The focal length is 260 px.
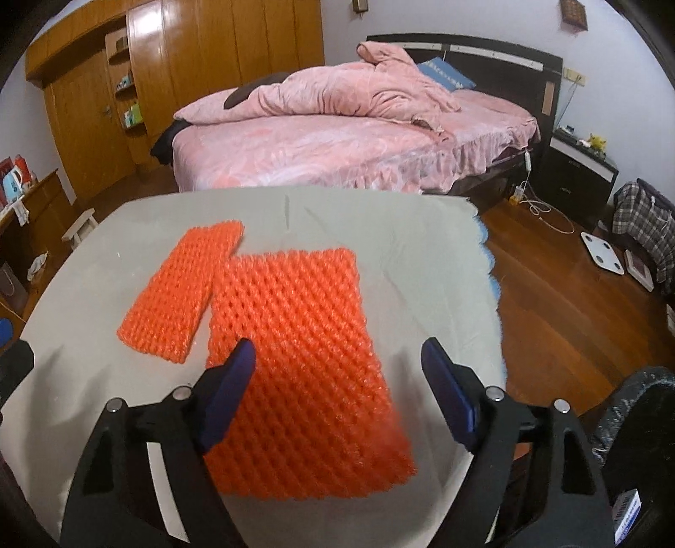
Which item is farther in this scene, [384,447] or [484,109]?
[484,109]

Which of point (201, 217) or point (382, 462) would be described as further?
point (201, 217)

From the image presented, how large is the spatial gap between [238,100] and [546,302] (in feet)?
5.000

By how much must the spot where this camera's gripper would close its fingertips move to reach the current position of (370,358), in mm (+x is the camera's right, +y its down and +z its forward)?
(15, 5, -5)

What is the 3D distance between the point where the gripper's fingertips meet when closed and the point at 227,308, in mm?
70

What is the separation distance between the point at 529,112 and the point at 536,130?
19.4 cm

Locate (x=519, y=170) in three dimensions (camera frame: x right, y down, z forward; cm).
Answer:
(98.8, -58.1, 107.4)

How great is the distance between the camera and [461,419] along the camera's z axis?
0.066 metres

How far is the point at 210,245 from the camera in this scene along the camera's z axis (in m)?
0.195

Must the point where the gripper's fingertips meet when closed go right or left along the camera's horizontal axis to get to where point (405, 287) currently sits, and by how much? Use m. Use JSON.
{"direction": "right", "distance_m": 0.045}

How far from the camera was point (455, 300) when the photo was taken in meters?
0.166

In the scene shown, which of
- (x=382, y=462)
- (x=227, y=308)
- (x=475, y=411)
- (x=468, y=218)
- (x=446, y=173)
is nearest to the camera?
(x=475, y=411)

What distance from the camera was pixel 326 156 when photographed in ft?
1.685

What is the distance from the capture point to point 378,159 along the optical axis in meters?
0.562

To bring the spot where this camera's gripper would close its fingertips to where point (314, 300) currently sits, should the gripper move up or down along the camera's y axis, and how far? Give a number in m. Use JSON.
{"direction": "up", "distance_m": 0.023}

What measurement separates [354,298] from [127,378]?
174mm

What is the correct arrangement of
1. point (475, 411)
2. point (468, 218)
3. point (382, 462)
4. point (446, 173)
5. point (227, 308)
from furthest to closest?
point (446, 173) > point (468, 218) > point (227, 308) > point (382, 462) > point (475, 411)

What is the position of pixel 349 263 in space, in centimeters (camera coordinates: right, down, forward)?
(0.6, -0.8, 16.0)

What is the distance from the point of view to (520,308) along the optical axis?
2.397 ft

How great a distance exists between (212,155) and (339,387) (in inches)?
26.58

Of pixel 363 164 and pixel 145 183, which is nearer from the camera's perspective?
pixel 363 164

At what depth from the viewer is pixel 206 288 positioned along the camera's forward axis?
0.555 ft

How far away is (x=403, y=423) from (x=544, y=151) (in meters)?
1.753

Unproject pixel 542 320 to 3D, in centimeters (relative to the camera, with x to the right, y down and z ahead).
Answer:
(70.8, 15.4, 68.4)

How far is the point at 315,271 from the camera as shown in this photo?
156 millimetres

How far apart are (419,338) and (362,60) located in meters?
1.539

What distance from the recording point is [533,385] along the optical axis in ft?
1.789
